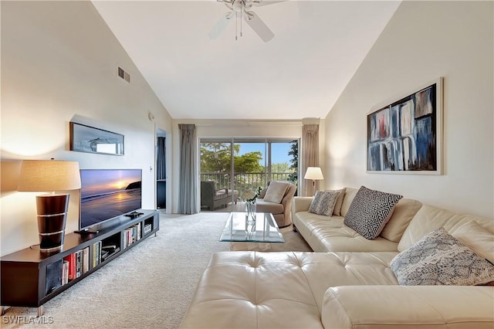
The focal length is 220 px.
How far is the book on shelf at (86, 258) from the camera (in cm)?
204.3
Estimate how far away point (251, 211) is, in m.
2.96
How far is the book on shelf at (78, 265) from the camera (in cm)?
196.4
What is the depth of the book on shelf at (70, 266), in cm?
188.8
